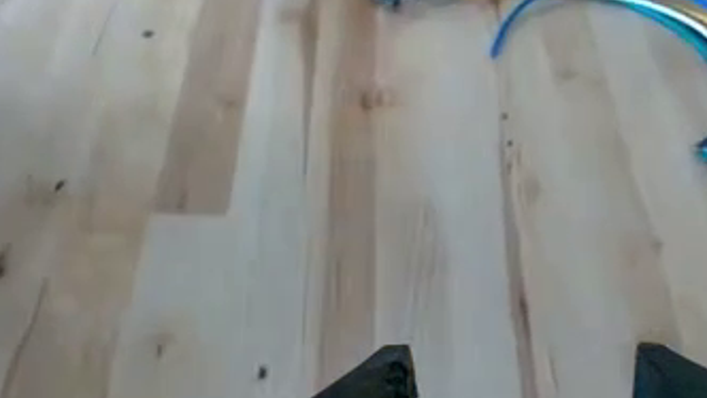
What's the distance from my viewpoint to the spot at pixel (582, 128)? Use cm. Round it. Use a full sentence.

The spot at pixel (582, 128) is at a depth of 48cm.

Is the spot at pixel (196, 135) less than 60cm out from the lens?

Yep.

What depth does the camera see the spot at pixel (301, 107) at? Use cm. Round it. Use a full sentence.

The spot at pixel (301, 107) is at a depth of 49cm.

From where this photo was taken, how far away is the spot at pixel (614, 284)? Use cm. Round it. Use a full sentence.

From the viewpoint of this photo, the spot at pixel (614, 284) is 39cm away.

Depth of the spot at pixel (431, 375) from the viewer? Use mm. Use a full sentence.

Seen from the camera, the spot at pixel (431, 375) lies at a depth of 359mm.

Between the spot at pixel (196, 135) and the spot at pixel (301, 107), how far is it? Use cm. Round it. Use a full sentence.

The distance of the spot at pixel (301, 107) from the spot at pixel (196, 135) is about 7cm.

